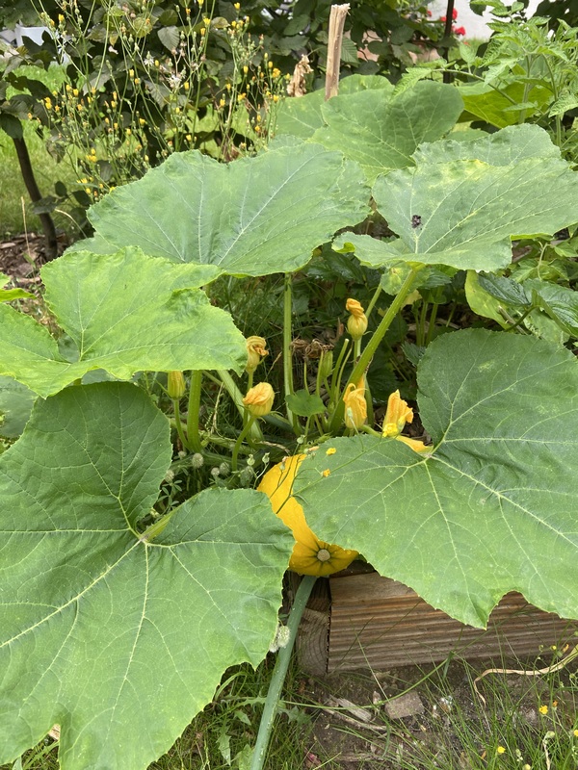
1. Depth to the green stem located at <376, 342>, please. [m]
The camera is 1.5 m from the green stem located at <376, 342>.
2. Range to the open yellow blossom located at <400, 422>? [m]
Estimated at 1.4 m.
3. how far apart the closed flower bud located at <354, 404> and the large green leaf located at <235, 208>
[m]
They're about 0.3 m apart.
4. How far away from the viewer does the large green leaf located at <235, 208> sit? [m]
That's 1.5 m.
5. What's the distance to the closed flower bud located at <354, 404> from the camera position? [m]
I'd say 1.4 m.
